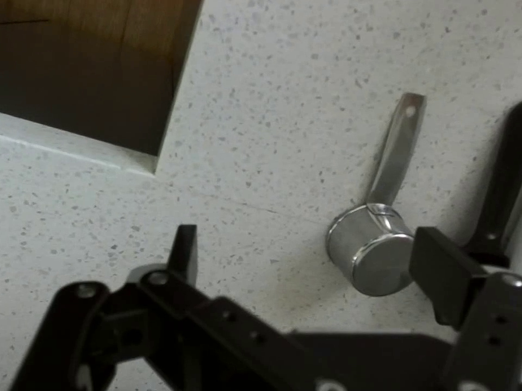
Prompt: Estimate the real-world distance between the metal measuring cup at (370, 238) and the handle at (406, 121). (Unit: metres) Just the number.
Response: 0.072

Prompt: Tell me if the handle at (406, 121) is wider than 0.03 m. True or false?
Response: false

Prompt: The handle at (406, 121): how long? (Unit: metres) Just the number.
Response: 0.068

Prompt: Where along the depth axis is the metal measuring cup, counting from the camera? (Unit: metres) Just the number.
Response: 0.238

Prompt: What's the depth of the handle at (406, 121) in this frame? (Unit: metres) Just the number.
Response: 0.233

